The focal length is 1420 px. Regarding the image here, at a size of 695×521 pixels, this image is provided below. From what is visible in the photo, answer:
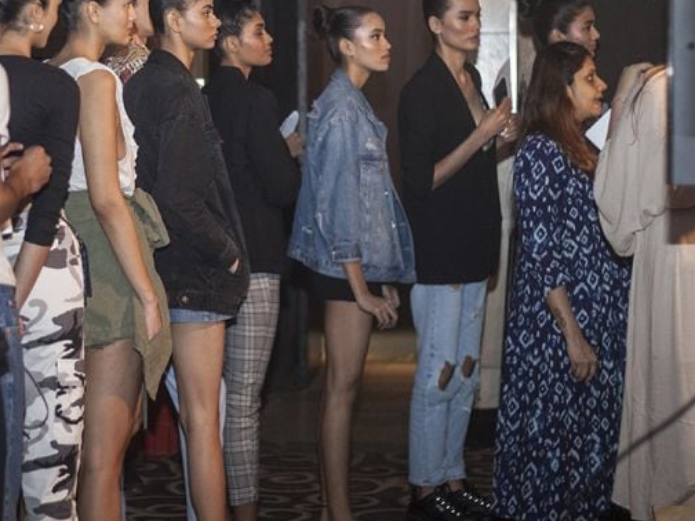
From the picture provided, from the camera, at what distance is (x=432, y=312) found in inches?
182

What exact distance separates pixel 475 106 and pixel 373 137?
555 millimetres

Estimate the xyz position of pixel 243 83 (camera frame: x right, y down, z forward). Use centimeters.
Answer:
(-32, -54, 428)

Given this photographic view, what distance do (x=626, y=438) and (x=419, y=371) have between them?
687 millimetres

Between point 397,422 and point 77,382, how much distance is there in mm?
3690

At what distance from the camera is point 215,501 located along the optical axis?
384 centimetres

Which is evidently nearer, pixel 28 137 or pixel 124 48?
pixel 28 137

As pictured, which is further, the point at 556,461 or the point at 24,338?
the point at 556,461

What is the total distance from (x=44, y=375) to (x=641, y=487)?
2004mm

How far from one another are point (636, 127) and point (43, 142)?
187 cm

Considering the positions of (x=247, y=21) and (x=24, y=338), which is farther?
(x=247, y=21)

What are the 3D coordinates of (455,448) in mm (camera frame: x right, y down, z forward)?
(357, 624, 4798)

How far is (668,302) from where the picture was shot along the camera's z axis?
4.15m

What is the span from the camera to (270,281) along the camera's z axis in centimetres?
420

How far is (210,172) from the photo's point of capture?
372 cm

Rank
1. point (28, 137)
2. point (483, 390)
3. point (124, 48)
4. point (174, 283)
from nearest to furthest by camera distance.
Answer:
point (28, 137) → point (174, 283) → point (124, 48) → point (483, 390)

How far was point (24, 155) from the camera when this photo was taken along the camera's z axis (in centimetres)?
281

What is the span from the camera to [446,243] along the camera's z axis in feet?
15.1

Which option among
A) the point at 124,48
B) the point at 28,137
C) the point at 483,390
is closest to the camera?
the point at 28,137

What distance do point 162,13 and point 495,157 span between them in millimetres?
1404

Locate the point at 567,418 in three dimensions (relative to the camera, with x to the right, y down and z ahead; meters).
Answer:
(0.63, 0.45, 4.18)

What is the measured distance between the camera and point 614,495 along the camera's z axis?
4.35 m

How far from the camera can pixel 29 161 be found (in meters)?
2.75
